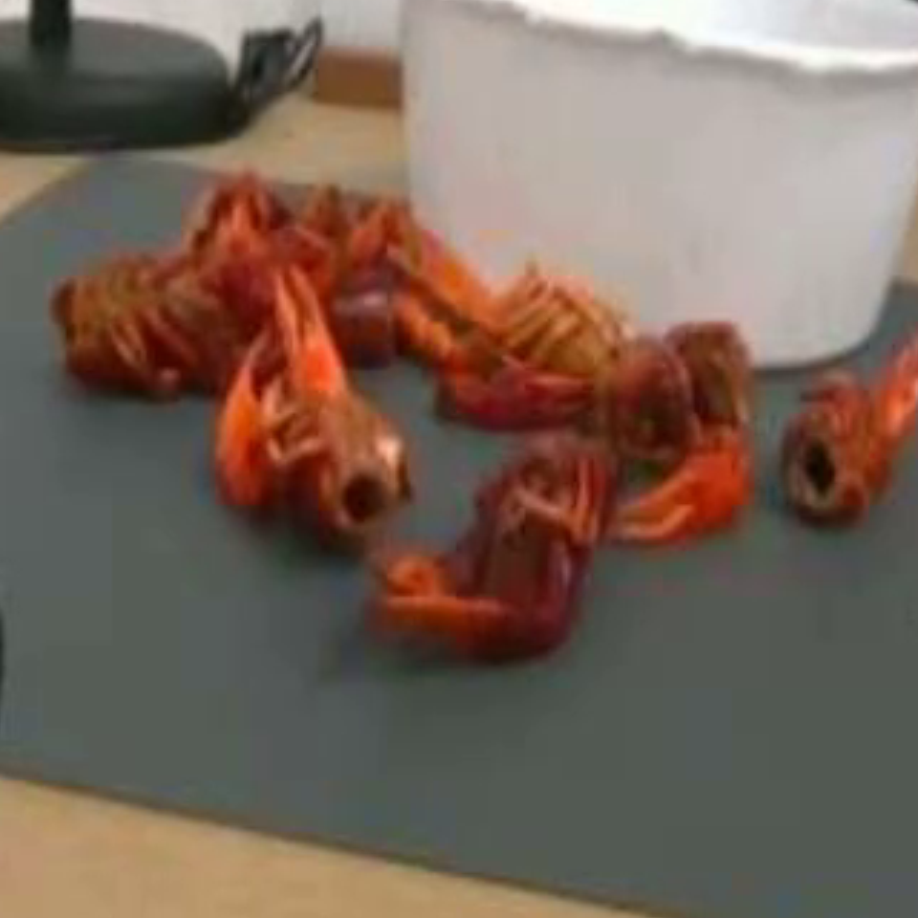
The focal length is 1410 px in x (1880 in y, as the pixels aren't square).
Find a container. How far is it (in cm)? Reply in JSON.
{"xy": [689, 130], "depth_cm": 45.0}
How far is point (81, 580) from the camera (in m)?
0.33
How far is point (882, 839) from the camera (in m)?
0.29
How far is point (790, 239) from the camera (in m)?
0.47
